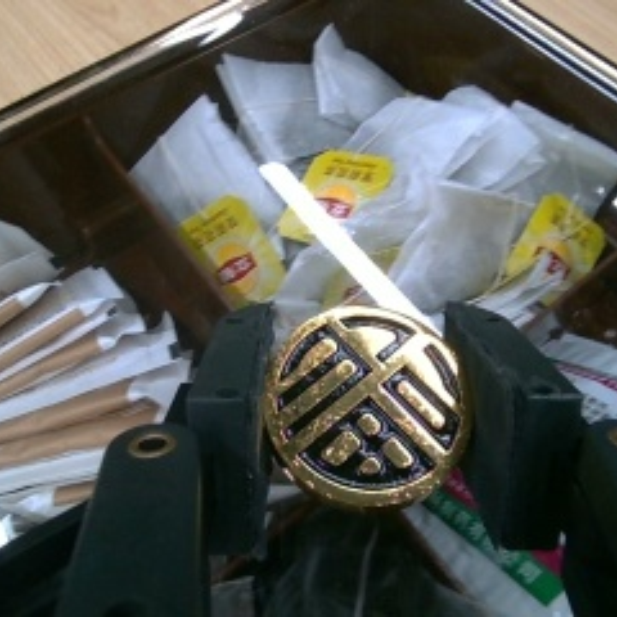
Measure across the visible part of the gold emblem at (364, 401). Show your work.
True span ≈ 2.9 cm
Edge pixels: (353, 306), (378, 508)
Apparent span = √((378 - 353)² + (508 - 306)²) = 204 px
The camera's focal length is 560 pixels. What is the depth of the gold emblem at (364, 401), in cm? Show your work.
Distance = focal length · true span / apparent span = 560 · 2.9 / 204 = 8.0 cm
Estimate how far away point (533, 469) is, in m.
0.070
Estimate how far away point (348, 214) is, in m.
0.147
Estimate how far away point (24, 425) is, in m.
0.130
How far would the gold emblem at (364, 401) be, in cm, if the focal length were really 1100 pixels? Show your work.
Distance = focal length · true span / apparent span = 1100 · 2.9 / 204 = 15.6 cm
